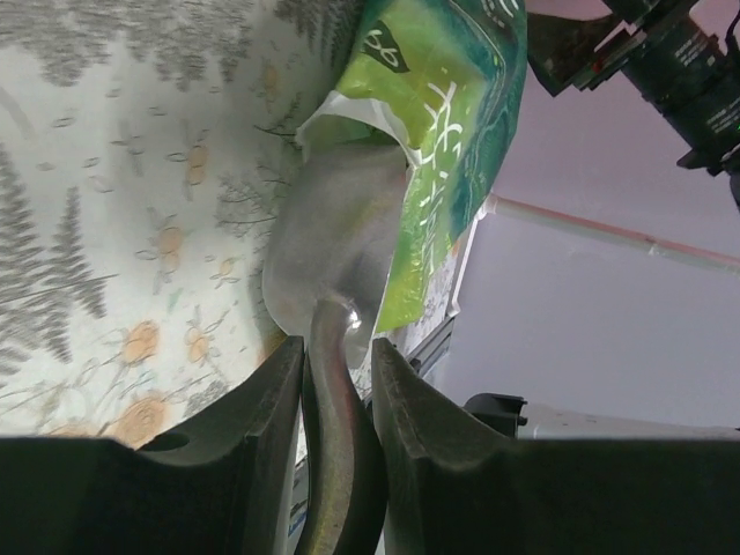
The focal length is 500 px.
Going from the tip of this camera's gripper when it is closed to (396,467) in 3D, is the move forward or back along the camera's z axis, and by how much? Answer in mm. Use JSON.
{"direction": "back", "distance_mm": 66}

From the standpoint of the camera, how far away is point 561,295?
0.778 metres

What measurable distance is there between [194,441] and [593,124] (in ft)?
2.507

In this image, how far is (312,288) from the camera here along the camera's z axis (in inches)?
5.89

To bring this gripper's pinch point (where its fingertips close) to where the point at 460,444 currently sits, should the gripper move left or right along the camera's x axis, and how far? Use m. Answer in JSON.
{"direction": "right", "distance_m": 0.023}

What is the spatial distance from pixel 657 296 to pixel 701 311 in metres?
0.057

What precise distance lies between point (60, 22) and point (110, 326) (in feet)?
0.336

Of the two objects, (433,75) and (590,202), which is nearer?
(433,75)

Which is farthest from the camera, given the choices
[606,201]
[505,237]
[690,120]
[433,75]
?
[505,237]

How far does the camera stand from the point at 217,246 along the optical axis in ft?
0.753

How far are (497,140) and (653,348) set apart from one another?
1.743 feet

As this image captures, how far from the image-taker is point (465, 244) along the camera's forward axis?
766mm

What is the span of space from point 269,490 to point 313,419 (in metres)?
0.035

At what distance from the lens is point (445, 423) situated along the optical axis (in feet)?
0.274

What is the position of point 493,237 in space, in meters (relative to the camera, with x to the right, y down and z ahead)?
(0.195, -0.063, 0.800)

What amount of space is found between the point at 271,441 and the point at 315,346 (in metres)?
0.052

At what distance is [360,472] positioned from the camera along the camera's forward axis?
0.096 m

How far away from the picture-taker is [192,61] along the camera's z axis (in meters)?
0.188

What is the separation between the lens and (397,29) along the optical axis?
0.237 meters

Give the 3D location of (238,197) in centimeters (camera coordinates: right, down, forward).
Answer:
(-6.3, -3.8, 23.5)

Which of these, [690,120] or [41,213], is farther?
[690,120]

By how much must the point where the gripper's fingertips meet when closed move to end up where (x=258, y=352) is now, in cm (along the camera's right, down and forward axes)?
(-5.6, 2.3, 13.8)

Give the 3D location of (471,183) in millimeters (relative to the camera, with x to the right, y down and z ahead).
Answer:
(73, -68, 362)

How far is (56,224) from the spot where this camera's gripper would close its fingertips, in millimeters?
98

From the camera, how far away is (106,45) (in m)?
0.154

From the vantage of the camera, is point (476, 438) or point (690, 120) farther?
point (690, 120)

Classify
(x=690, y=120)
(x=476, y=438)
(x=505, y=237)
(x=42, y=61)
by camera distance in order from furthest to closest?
(x=505, y=237)
(x=690, y=120)
(x=42, y=61)
(x=476, y=438)
